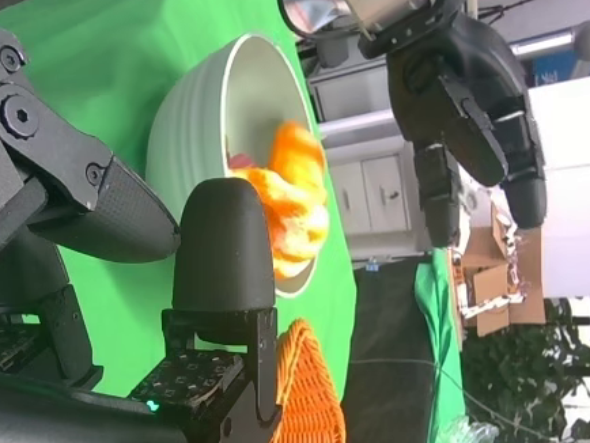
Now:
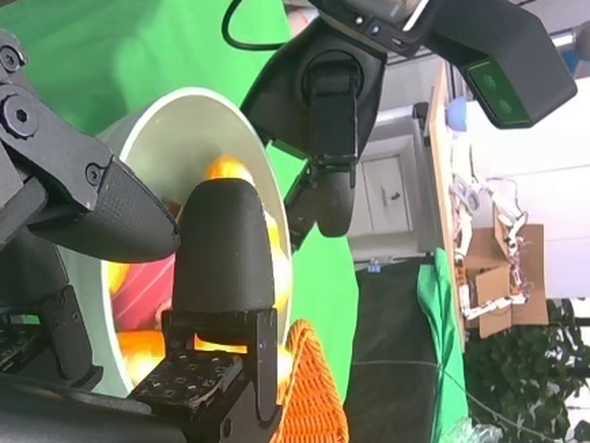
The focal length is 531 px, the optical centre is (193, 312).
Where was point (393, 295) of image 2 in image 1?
[391, 294]
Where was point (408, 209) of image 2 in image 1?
[406, 208]
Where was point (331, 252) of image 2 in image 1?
[329, 251]
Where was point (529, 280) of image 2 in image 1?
[527, 279]
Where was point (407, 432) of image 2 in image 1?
[404, 430]
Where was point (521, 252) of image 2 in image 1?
[519, 251]
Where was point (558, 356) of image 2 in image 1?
[555, 355]
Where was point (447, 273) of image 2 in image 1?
[445, 273]
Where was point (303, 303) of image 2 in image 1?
[303, 303]
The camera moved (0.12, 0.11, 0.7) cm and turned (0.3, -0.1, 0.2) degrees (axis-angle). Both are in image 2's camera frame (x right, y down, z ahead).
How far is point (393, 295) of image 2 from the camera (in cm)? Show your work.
Match in image 1: (391, 294)
Lens distortion: small
With the camera's turn undone = (391, 294) rotated by (-0.3, 0.1, -0.2) degrees = (392, 296)
Shift in x = 392 - 393 = -1 px, too small to triangulate
Estimated depth: about 128.8 cm
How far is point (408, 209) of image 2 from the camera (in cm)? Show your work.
Match in image 1: (406, 208)
Lens distortion: small
With the camera's turn undone = (406, 208) rotated by (-0.3, 0.1, -0.2) degrees = (407, 210)
Shift in x = 407 - 408 = -1 px, too small to triangulate
Estimated depth: about 225.8 cm
